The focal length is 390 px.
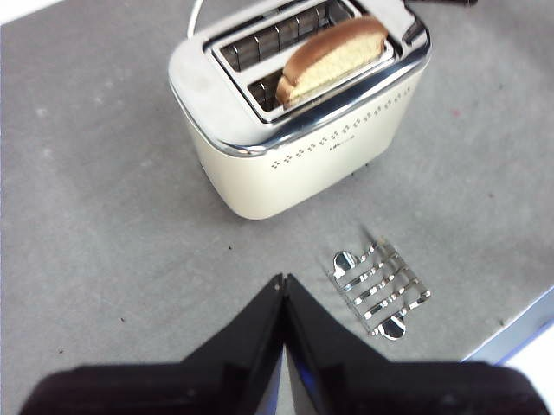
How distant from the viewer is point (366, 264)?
48.6 centimetres

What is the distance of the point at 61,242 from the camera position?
0.496 m

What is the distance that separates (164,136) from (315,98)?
11.13 inches

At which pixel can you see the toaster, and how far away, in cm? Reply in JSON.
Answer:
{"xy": [295, 147], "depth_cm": 36.4}

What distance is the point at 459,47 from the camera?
627 millimetres

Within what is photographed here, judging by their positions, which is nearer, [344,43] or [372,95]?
[344,43]

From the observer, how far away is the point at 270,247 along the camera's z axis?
49.4 centimetres

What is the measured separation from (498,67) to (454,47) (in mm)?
74

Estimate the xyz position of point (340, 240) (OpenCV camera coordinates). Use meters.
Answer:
(0.073, 0.042, 0.498)

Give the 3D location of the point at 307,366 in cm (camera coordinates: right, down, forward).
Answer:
(0.5, 3.4, 8.5)

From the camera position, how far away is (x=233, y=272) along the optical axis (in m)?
0.482

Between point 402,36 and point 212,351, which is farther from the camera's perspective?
point 402,36

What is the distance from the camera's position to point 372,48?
0.364m

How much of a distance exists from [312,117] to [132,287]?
29.8 centimetres

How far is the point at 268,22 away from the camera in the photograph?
15.93 inches

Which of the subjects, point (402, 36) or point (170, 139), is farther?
point (170, 139)

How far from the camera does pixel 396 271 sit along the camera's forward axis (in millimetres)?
478

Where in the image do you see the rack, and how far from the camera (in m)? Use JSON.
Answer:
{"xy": [381, 288], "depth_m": 0.474}

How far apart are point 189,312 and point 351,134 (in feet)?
0.904
